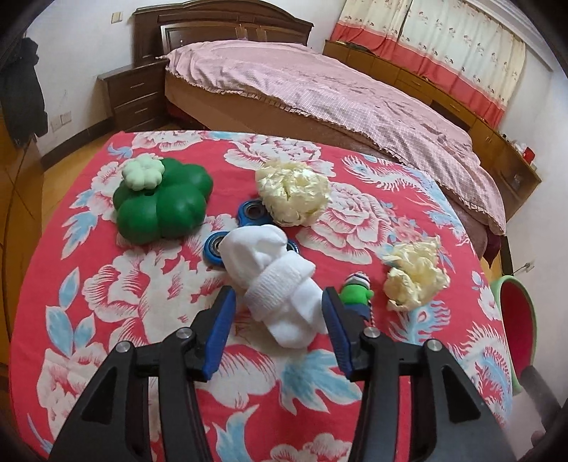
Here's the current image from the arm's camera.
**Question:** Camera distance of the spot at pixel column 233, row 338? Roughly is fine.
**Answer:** 13 cm

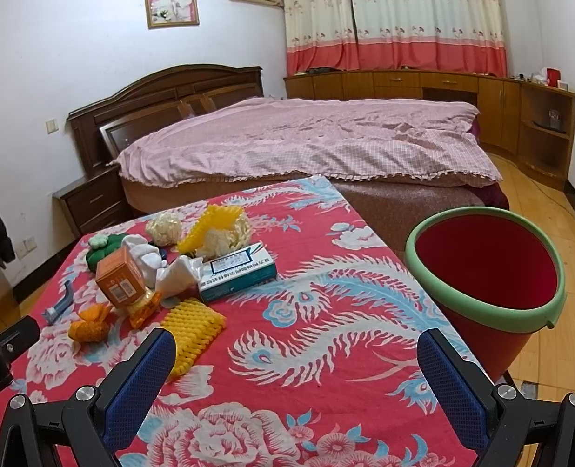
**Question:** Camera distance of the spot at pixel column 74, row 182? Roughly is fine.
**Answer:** 156 cm

